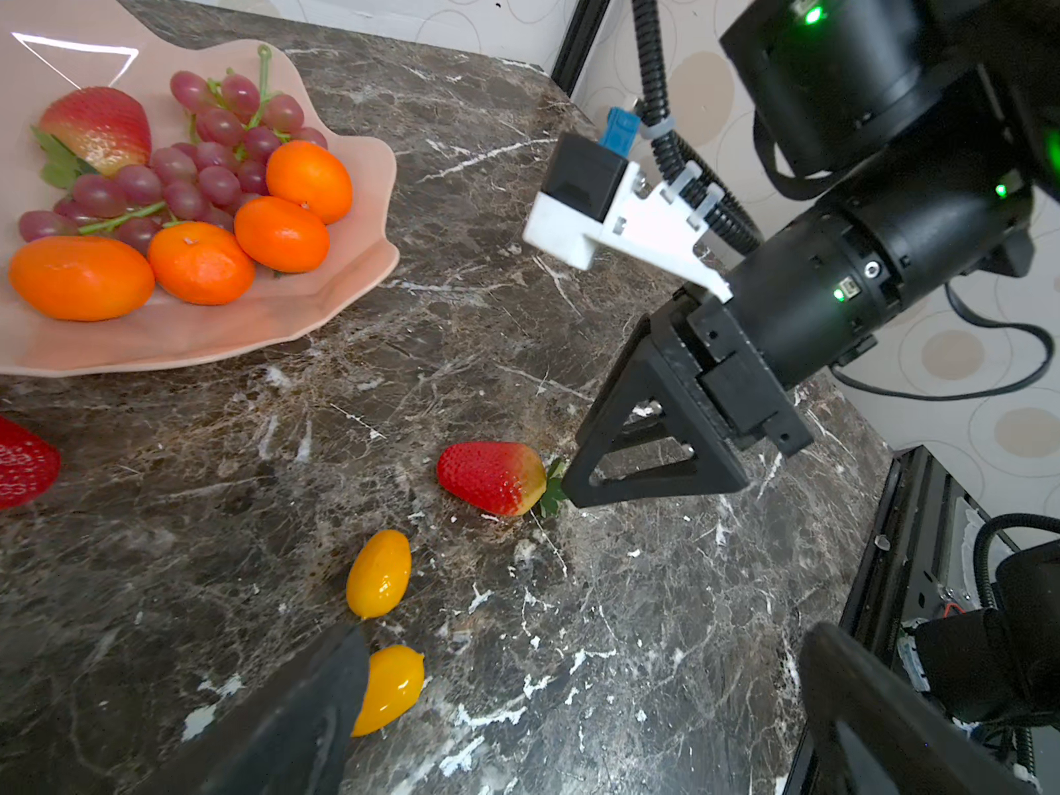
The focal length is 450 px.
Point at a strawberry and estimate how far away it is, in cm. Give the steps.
Position in the image: (99, 125)
Edges: (80, 89), (102, 173)
Apparent size = sqrt((102 - 80)**2 + (173 - 89)**2) = 87 px
True size ~ 4.6 cm
Distance from the camera = focal length * true size / apparent size = 450 * 4.6 / 87 = 23.8 cm
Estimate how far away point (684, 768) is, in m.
0.24
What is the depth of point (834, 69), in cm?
14.5
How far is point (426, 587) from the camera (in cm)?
22.4
